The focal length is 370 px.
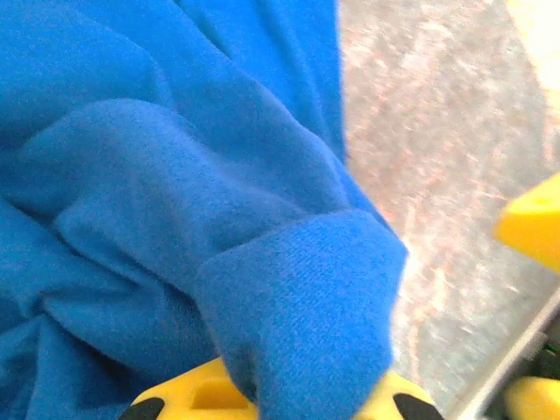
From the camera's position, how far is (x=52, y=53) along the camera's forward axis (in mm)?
165

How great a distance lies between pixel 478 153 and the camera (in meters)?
0.392

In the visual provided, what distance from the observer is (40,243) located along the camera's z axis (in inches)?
6.01

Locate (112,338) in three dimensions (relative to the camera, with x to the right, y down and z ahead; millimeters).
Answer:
(-64, 49, 138)

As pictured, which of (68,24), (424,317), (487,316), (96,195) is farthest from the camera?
(487,316)

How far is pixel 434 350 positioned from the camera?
1.030ft

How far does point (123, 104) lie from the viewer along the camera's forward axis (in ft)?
0.496

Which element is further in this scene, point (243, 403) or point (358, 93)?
point (358, 93)

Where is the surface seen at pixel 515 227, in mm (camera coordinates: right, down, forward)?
(93, 7, 146)

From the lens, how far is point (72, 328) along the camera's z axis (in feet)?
0.464

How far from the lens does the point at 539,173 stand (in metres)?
0.446

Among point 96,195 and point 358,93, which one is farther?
point 358,93

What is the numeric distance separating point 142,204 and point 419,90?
1.023ft

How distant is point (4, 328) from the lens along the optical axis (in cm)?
15.5

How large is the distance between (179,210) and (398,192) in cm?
24.2

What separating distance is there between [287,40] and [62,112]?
0.161 metres

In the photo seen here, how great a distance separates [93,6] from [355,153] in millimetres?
205
